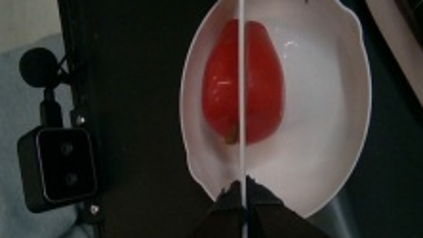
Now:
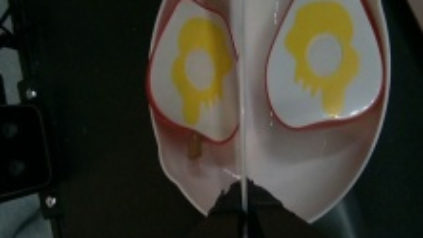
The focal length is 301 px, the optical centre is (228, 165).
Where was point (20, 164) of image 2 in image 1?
[73, 176]
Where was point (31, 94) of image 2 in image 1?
[80, 120]
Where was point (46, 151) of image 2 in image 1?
[93, 166]
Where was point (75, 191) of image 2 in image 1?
[114, 200]
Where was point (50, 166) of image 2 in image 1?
[95, 179]
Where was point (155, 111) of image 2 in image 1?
[183, 131]
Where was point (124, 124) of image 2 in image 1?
[156, 144]
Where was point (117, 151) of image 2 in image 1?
[150, 166]
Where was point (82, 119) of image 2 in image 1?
[122, 140]
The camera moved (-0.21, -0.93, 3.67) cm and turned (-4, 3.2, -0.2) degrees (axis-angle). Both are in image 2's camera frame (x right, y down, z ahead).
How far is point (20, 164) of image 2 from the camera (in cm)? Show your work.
In image 1: (73, 176)
Lens distortion: small
Without the rotation = (73, 176) rotated by (4, -3.2, 0.2) degrees = (51, 154)
Shift in x = 51 - 20 = 31 px
Pixels from centre = 51 - 228 = -177 px
Depth = (focal length * move right - pixels from centre * move ahead) / shift = (301 * (-0.21) - (-177) * 3.67) / 31 = (-63.21 - (-649.59)) / 31 = 586.38 / 31 = 18.9 cm
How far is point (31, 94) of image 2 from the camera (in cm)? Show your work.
In image 1: (80, 120)
Lens distortion: small, but non-square pixels can throw off triangulation
Depth by eye ≈ 20.5 cm
